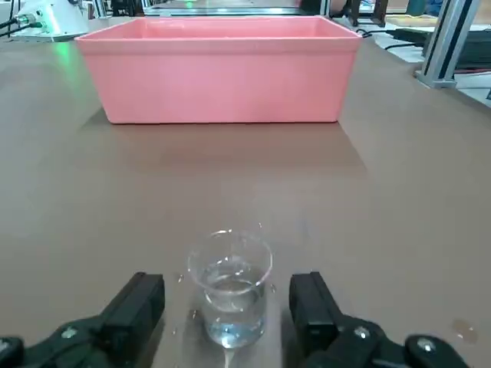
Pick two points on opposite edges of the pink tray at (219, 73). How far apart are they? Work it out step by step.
True size ≈ 30.0 cm
Edge pixels: (90, 70), (352, 68)
Apparent size = √((352 − 90)² + (70 − 68)²) = 262 px
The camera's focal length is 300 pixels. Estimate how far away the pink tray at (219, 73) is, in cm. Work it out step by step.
Distance from the camera = focal length × true size / apparent size = 300 × 30.0 / 262 = 34.4 cm
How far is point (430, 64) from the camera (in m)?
0.530
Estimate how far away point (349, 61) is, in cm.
33.3
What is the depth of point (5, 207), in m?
0.247
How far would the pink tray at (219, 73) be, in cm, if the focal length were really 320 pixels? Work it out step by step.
Distance from the camera = focal length × true size / apparent size = 320 × 30.0 / 262 = 36.6 cm
